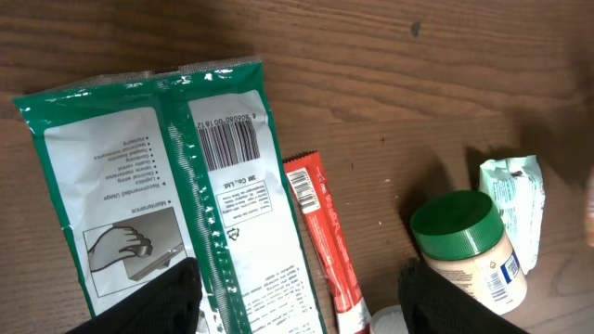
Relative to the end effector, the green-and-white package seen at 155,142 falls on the left.
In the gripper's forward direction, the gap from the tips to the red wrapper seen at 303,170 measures 132 mm.
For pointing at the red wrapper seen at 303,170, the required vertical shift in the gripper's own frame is down.
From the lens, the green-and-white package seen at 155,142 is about 179 mm away.
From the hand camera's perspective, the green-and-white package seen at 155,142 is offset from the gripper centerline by 7 mm up.
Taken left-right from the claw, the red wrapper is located 4 mm right.
